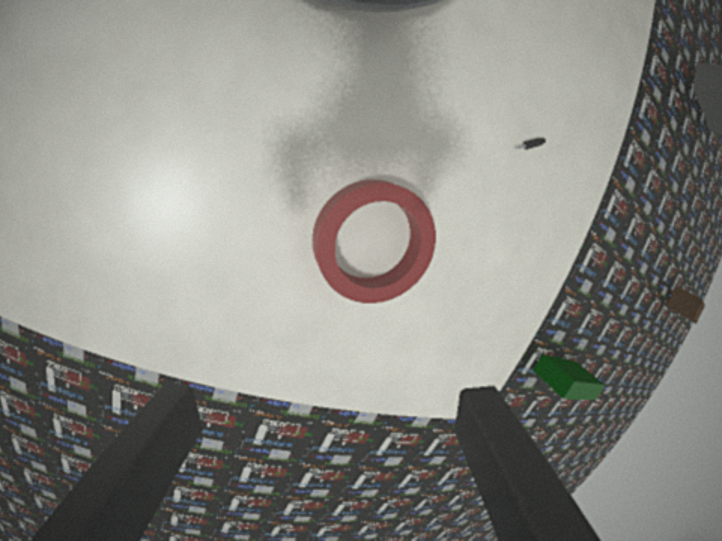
How far does the camera sit from the plug located at (531,143) (inches)? Tell me briefly.
Somewhere near 12.1 inches.

What's the distance from my viewpoint to the spot at pixel (303,426) (inches)? Tell me briefly.
Approximately 52.5 inches.

What's the range from the camera to the spot at pixel (190,257) (inches)? Tell me briefly.
Depth: 10.5 inches.

When you look at this photo, can you tell me which of the two, the spot at pixel (316,486) or the spot at pixel (265,241), is positioned farther away from the camera that took it? Tell me briefly.
The spot at pixel (316,486), it's more distant.

Camera-wise, the spot at pixel (163,140) or the spot at pixel (318,465), which is closer? Tell me briefly.
The nearer one is the spot at pixel (163,140).

